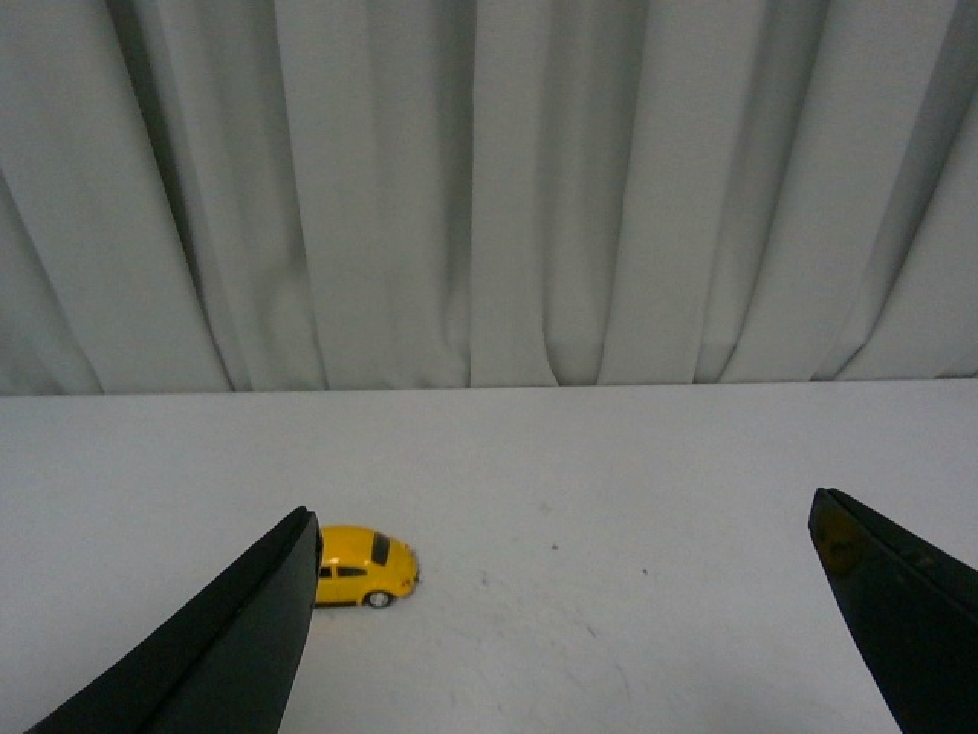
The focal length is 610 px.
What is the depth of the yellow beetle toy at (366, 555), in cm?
36.6
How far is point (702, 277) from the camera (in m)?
0.504
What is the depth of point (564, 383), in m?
0.542
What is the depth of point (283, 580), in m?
0.086
